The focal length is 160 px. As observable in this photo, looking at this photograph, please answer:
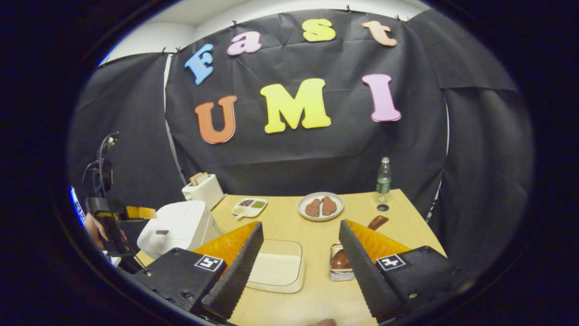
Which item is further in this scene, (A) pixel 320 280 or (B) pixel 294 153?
(B) pixel 294 153

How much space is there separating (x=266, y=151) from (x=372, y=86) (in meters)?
0.727

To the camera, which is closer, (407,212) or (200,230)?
(200,230)

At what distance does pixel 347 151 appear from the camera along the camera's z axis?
2.561 feet

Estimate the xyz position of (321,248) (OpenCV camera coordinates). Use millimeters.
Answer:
(95, 303, 416)

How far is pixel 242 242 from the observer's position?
4.07 inches

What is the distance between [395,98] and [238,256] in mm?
961

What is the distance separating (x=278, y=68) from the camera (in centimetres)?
76.2

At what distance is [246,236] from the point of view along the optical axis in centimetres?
11.5

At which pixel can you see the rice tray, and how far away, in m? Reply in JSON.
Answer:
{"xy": [277, 271], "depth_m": 0.331}

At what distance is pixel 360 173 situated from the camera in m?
0.794

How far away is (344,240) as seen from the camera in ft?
0.391

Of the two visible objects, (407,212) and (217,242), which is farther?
(407,212)

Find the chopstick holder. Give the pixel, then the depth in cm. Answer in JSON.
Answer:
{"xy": [338, 269], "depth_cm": 26.1}

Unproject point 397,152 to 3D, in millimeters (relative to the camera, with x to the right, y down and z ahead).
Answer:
(590, -63, 715)

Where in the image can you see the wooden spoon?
(371, 224)

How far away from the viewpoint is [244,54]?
2.430 ft

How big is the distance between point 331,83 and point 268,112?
39.6 cm

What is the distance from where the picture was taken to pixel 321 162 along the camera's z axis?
821 millimetres

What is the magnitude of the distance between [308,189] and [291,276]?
597 millimetres
